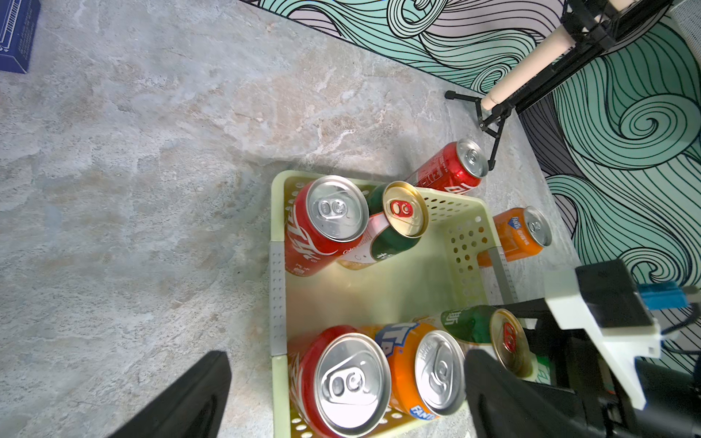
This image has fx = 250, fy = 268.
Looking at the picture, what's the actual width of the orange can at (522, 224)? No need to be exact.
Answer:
Something like 0.07 m.
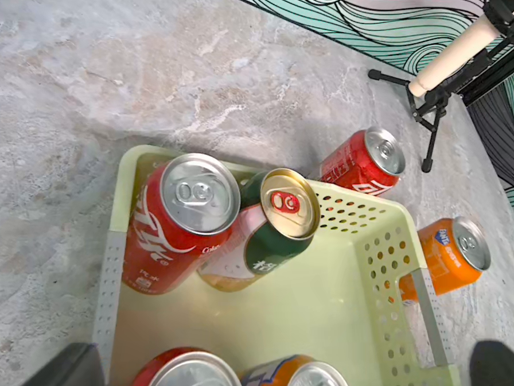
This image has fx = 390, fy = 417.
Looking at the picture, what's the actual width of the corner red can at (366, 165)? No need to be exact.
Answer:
Something like 0.07 m.
